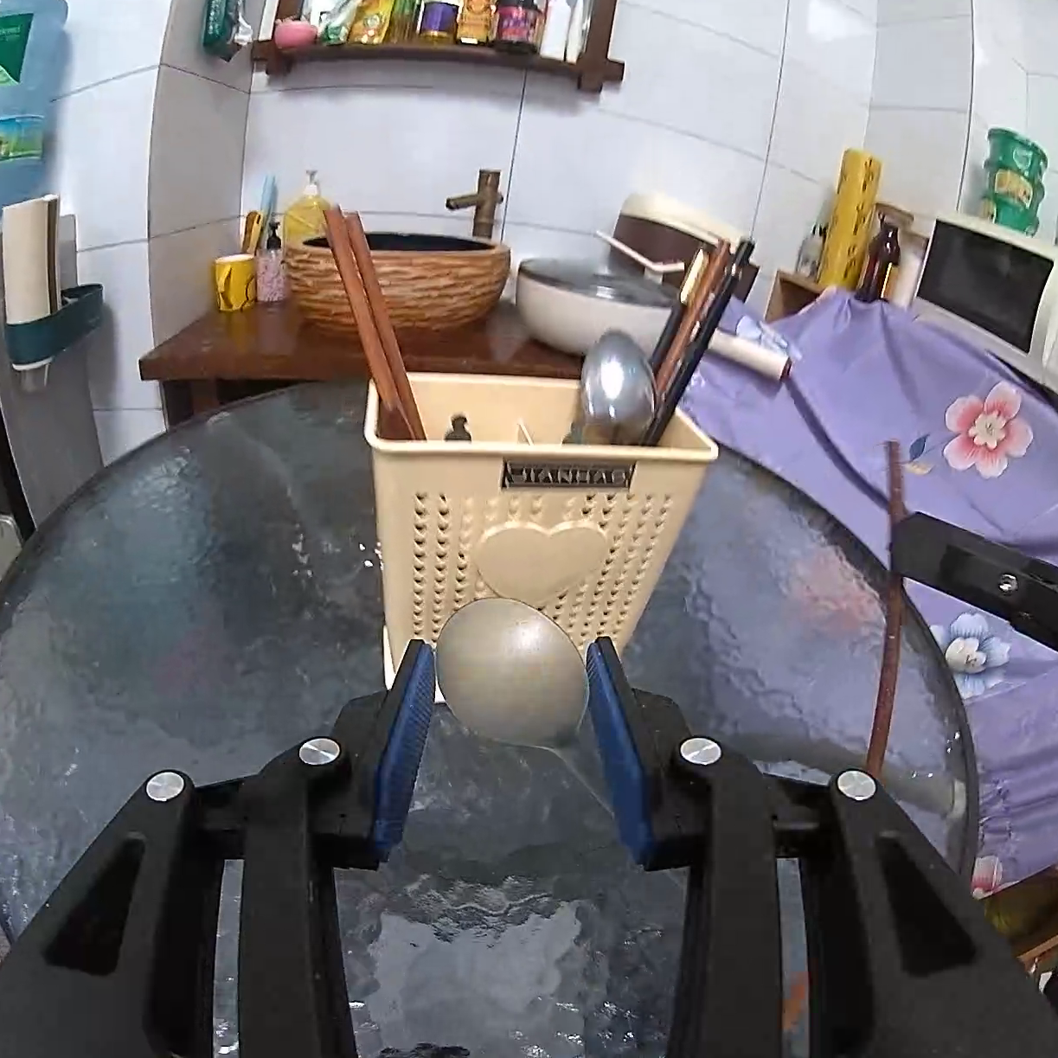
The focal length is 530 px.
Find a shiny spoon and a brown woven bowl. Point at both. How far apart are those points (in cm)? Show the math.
Shiny spoon: at (616, 397), depth ≈ 23.8 cm
Brown woven bowl: at (398, 280), depth ≈ 68.0 cm
Difference in the image plane ≈ 34.4 cm
Depth difference = 68.0 − 23.8 = 44.2 cm
Straight-line distance = √(difference in the image plane² + depth difference²) = √(34.4² + 44.2²) = 56.0 cm
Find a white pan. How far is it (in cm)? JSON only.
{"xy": [597, 302], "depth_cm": 71.1}
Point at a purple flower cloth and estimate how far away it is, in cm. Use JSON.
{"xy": [947, 453], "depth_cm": 60.7}
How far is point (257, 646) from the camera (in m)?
0.283
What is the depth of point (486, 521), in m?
0.206
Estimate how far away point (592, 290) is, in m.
0.714
